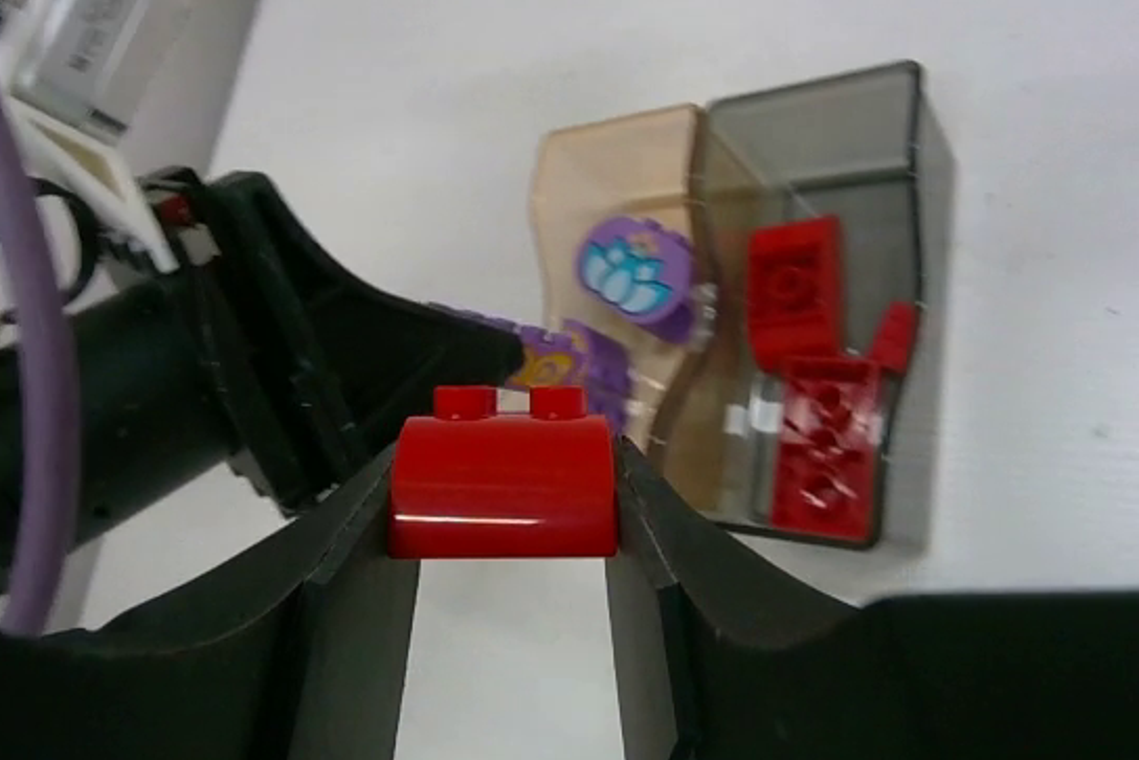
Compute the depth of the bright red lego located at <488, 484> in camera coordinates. 11.8 centimeters
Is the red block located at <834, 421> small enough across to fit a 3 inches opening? yes
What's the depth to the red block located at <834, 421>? 29.1 centimeters
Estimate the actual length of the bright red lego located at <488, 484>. 3.2 centimeters
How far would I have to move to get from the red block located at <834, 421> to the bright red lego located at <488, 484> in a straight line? 20.5 centimeters
